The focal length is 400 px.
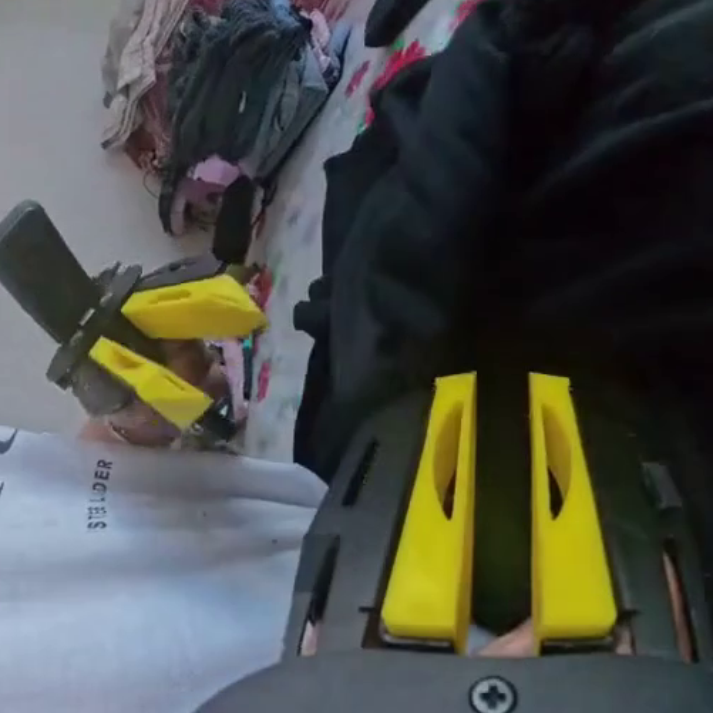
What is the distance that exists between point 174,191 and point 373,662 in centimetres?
149.5

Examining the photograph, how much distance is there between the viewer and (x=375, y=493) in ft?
0.268

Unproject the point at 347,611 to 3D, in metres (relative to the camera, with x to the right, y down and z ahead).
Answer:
(-0.004, 0.043, 0.061)

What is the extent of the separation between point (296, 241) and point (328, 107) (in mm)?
278

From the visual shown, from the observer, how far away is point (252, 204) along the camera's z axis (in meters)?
1.096

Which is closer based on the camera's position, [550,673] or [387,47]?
[550,673]

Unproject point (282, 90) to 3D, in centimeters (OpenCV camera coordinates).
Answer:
(-17.3, -50.8, 69.7)

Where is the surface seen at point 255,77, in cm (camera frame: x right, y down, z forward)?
(-22.0, -51.0, 65.6)

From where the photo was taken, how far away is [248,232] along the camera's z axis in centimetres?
109.3

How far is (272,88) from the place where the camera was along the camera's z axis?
0.694 metres

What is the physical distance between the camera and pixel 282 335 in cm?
65.1

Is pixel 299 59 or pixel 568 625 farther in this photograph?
pixel 299 59

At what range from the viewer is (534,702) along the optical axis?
0.116 ft

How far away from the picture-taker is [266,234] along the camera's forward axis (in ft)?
2.898

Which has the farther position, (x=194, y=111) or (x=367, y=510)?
(x=194, y=111)

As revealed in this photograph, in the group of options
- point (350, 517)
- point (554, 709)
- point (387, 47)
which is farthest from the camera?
point (387, 47)

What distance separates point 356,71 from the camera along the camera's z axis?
60.6cm

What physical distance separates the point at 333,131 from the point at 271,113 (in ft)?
0.699

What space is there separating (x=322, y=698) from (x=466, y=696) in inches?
0.79

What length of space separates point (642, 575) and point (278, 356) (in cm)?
62.7

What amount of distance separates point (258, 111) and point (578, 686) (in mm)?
904

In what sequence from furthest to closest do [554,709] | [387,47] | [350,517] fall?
[387,47] > [350,517] > [554,709]

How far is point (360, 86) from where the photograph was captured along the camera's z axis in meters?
0.566
